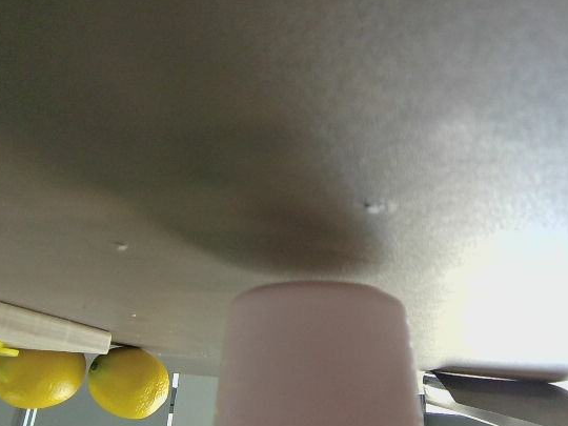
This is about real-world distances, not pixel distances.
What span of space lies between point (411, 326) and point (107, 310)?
0.17 m

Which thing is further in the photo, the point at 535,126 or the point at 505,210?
the point at 505,210

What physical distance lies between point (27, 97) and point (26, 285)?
184mm

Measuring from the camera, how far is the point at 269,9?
2.28 inches

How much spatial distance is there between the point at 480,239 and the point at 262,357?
65 mm

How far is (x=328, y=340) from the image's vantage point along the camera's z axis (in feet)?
0.44

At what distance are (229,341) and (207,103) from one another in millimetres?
87

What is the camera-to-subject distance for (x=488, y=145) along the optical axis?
0.08m

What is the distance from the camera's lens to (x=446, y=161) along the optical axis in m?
0.09

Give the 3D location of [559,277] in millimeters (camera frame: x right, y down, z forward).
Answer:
(82, 19, 148)

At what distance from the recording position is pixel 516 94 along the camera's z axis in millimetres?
69

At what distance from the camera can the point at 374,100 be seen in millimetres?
73

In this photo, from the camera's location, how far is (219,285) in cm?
19.7

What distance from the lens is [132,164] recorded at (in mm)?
100

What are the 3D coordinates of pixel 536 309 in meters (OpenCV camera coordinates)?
(0.097, 0.037, 0.189)

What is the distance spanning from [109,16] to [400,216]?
0.08 meters

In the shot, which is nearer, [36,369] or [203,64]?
[203,64]

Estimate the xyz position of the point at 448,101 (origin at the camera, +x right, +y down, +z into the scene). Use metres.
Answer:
(0.024, -0.016, 0.072)

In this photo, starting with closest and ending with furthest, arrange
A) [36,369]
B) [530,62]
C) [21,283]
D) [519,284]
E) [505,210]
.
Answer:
[530,62]
[505,210]
[519,284]
[21,283]
[36,369]

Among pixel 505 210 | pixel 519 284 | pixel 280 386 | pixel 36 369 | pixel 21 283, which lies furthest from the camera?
pixel 36 369

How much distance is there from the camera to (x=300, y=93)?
73 mm

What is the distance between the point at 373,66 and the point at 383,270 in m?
0.10

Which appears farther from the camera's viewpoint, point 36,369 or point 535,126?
point 36,369
